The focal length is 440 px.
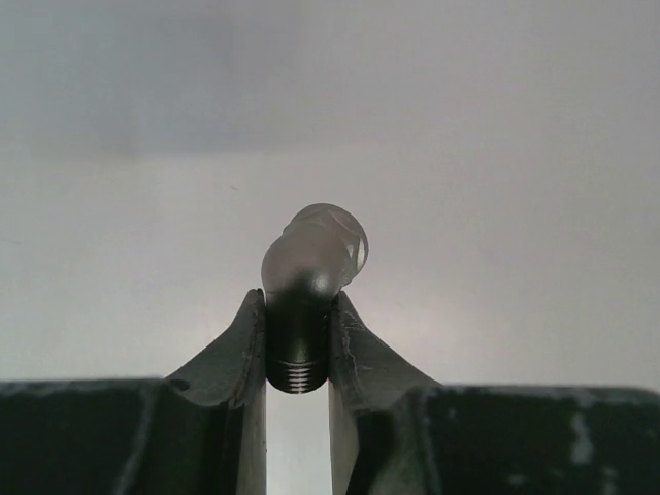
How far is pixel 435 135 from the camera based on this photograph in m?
0.220

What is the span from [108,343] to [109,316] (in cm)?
1.5

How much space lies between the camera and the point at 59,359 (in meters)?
0.209

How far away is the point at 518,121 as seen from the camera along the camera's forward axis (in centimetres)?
22.8

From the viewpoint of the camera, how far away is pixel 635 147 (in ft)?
0.817

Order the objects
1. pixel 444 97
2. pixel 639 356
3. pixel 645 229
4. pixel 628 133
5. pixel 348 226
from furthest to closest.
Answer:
1. pixel 639 356
2. pixel 645 229
3. pixel 628 133
4. pixel 444 97
5. pixel 348 226

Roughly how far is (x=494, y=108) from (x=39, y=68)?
0.205 m

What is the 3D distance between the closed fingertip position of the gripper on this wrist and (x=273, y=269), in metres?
0.032

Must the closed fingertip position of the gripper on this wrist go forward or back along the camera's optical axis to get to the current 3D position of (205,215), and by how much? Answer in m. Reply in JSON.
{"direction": "forward", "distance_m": 0.056}

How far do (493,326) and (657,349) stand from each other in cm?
12.6

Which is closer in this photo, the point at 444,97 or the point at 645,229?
the point at 444,97

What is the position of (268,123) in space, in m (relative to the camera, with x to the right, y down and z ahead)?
(-0.028, -0.056, 0.200)

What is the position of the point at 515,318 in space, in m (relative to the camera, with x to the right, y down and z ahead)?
(0.108, 0.041, 0.265)

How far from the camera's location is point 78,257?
0.648 feet

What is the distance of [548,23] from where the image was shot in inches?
8.53

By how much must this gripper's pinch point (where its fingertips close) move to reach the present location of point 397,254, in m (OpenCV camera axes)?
(0.045, -0.015, 0.086)

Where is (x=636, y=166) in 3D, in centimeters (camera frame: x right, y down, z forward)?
(17.0, -4.5, 25.3)

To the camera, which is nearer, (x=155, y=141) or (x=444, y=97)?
(x=155, y=141)

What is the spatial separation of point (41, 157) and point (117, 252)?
0.051 meters

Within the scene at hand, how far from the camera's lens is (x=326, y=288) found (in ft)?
0.392

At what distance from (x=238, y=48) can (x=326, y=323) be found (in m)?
0.132

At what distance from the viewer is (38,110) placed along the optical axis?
6.95 inches

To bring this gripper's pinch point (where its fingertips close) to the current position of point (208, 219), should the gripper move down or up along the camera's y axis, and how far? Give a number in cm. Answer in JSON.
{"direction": "up", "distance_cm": 3.2}

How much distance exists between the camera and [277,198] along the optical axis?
0.211 metres

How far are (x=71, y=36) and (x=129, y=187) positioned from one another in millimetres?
64

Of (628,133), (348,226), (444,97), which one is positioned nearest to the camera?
(348,226)

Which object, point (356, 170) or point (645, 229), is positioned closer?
point (356, 170)
